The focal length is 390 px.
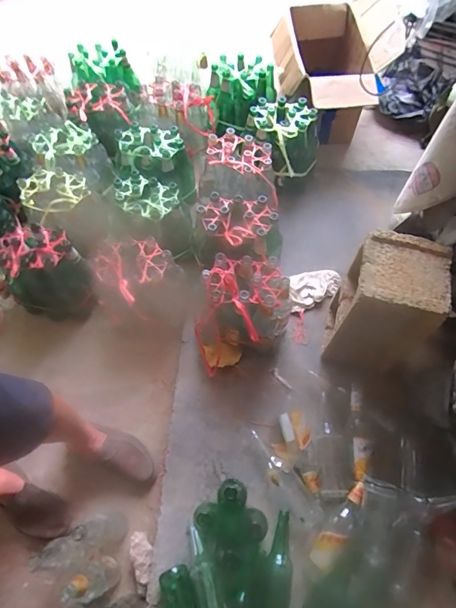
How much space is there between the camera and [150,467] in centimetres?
101.4

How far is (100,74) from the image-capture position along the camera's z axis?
1475 millimetres

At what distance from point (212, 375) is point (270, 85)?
111.2 centimetres

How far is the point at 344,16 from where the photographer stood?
1.559 meters

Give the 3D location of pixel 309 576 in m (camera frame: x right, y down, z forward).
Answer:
(0.181, 0.606, 0.860)

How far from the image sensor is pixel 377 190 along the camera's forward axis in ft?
4.850

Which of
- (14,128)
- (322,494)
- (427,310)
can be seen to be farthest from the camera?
(14,128)

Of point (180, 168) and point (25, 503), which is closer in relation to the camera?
point (25, 503)

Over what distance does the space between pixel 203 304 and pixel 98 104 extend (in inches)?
32.48

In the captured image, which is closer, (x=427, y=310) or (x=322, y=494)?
(x=427, y=310)

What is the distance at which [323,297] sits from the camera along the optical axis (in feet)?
4.020

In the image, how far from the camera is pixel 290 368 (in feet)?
3.726

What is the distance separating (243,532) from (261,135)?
1.140 metres

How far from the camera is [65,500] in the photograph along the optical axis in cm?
99.6

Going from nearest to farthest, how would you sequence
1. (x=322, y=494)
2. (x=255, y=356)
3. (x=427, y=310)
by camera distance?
(x=427, y=310), (x=322, y=494), (x=255, y=356)

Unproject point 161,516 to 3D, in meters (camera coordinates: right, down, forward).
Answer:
(-0.168, 0.540, 0.982)

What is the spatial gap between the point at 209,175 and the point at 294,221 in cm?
36.7

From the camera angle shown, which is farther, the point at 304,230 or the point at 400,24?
the point at 304,230

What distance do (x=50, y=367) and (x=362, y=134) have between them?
1.604 metres

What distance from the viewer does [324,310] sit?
120.5 cm

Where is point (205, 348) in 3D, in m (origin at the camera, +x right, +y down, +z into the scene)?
(-0.069, 0.133, 1.160)

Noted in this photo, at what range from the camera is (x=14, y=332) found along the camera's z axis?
45.71 inches

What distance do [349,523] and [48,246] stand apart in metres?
1.073
